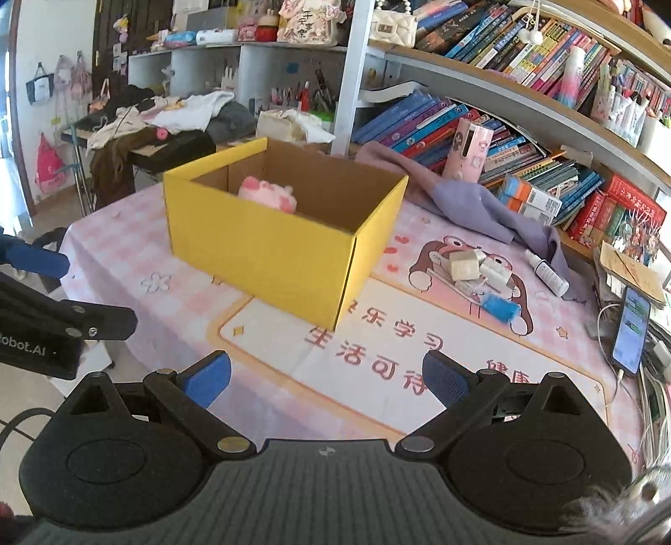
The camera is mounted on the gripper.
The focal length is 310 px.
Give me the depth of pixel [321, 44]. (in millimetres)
I'd estimate 610 mm.
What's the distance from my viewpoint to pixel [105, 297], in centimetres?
37.5 cm from the camera.
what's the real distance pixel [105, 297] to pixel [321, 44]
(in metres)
My estimate is 0.718 m.
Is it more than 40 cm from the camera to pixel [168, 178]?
no
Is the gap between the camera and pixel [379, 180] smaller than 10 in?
no
